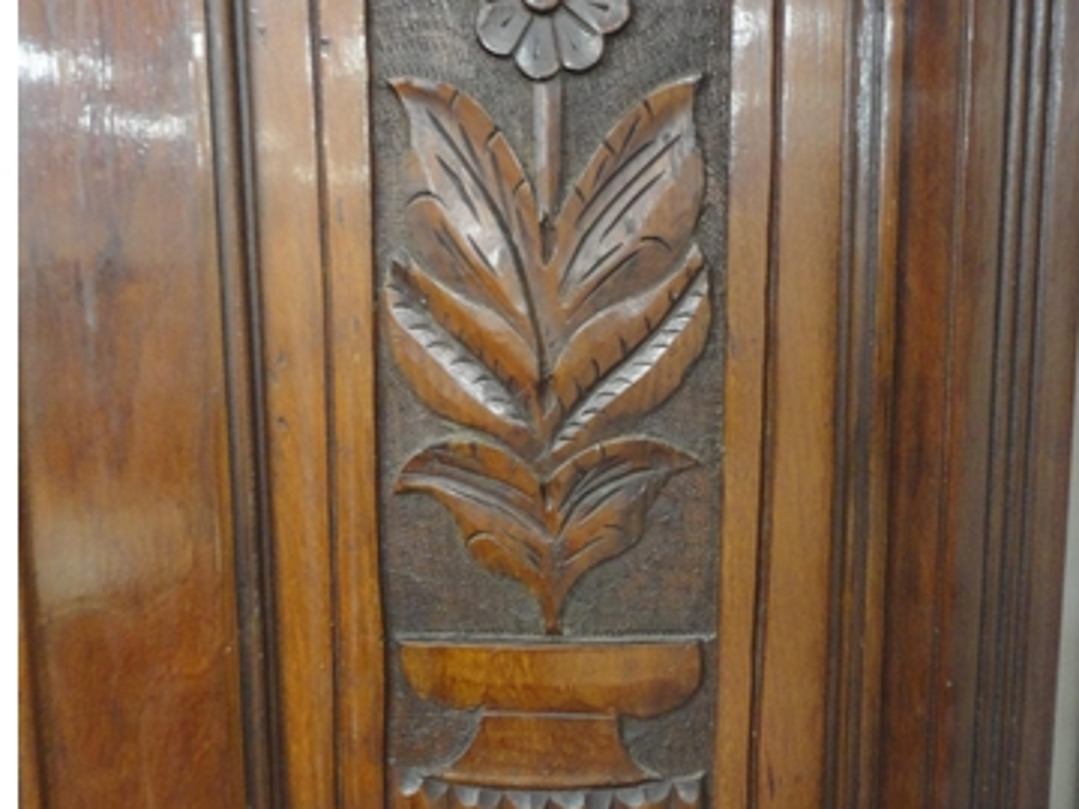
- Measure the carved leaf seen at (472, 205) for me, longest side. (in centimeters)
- Estimated 8.0 cm.
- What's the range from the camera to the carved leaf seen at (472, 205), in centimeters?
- The carved leaf seen at (472, 205) sits about 40.6 cm away.
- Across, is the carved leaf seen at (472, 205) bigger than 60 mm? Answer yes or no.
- No
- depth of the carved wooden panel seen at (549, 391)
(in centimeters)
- The camera is 41.2 cm from the carved wooden panel seen at (549, 391).
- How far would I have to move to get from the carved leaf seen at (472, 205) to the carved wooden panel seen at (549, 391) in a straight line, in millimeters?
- I'd say 57 mm.
